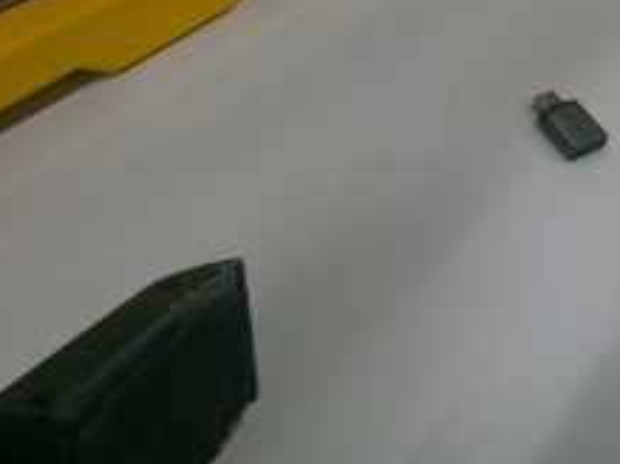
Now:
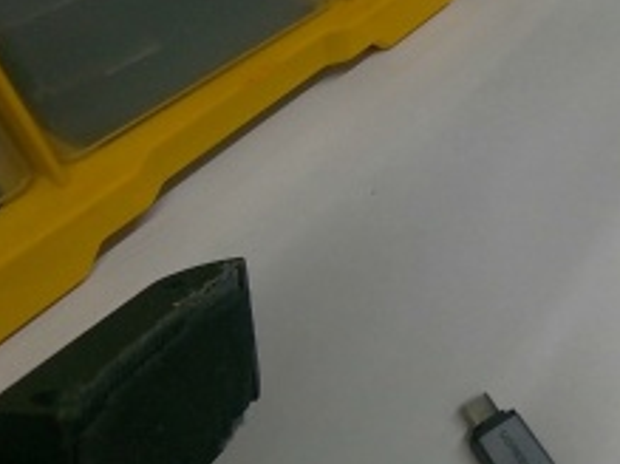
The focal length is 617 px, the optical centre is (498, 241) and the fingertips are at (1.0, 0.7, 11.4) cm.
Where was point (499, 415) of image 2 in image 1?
[562, 103]
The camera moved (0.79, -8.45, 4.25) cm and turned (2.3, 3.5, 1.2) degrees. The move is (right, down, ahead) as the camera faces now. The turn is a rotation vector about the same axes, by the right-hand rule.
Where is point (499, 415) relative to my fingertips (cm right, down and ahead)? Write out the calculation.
In image 1: (562, 103)
Lens distortion: small
With the camera's turn undone = (562, 103) rotated by (-2.3, -3.5, -1.2) degrees = (521, 128)
Shift in y = 128 - 415 = -287 px
Pixels from centre = 128 - 241 = -113 px
Depth = (focal length * move down - pixels from centre * move ahead) / shift = (617 * (-8.45) - (-113) * 4.25) / (-287) = (-5213.65 - (-480.25)) / (-287) = -4733.4 / (-287) = 16.5 cm
Right of the camera = (x - centre x) * depth / focal length = (499 - 498) * 16.5 / 617 = 0.0 cm
Down from the camera = (y - centre y) * depth / focal length = (415 - 241) * 16.5 / 617 = 4.7 cm
Offset = (right, down, depth) - fingertips = (0.0, 4.7, 16.5) - (1.0, 0.7, 11.4) = (-1.0, 4.0, 5.1) cm
Is that point where the fingertips would close? no
